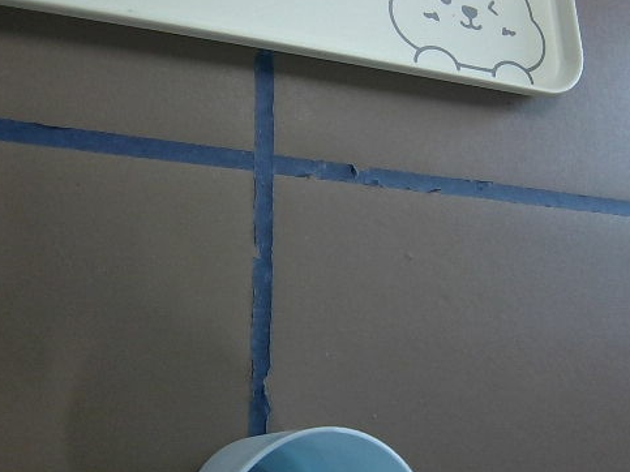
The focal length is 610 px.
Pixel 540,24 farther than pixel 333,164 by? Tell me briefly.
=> Roughly 78 millimeters.
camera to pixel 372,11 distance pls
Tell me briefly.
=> About 336 millimeters.
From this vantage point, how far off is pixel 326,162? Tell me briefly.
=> 306 millimeters, roughly.
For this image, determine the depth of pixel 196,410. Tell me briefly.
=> About 258 millimeters from the camera.
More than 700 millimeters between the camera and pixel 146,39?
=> no
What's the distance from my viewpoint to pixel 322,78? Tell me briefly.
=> It's about 316 millimeters away.
